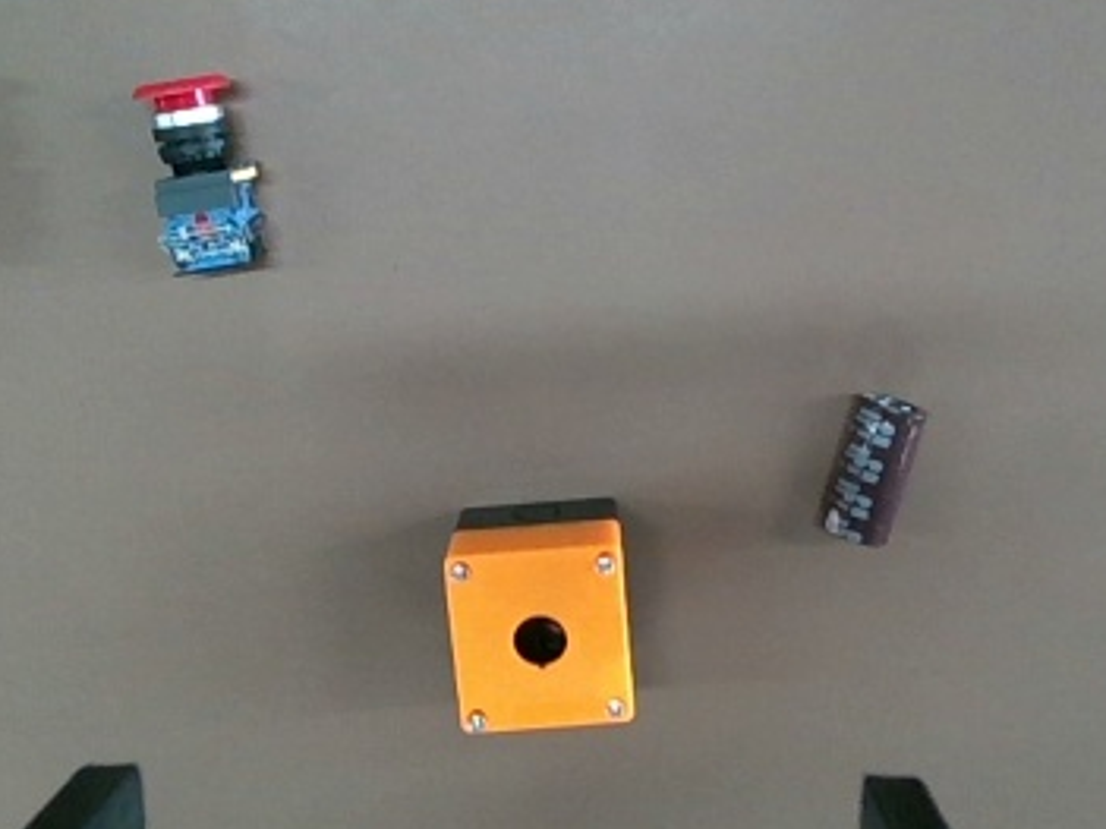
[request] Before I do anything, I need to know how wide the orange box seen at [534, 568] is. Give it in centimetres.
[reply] 7.3
